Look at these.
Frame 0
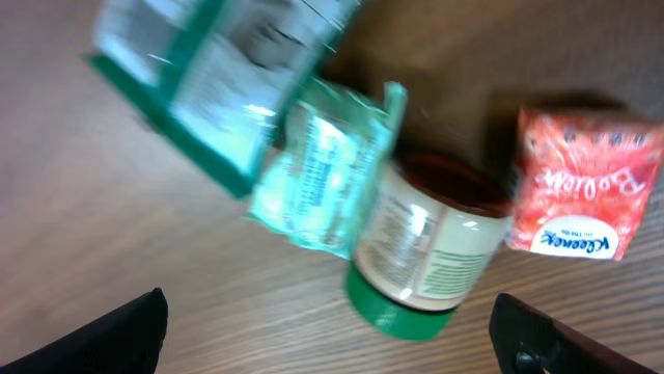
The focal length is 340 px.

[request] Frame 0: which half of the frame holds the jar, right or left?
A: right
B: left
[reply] A: right
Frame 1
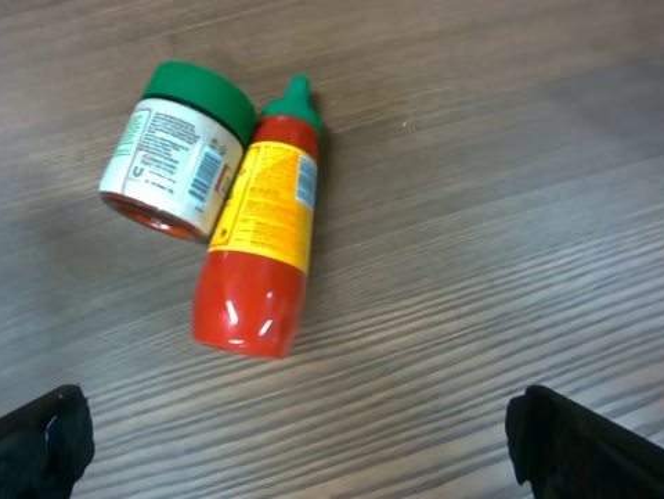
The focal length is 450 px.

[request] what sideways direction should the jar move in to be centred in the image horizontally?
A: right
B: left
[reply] A: right
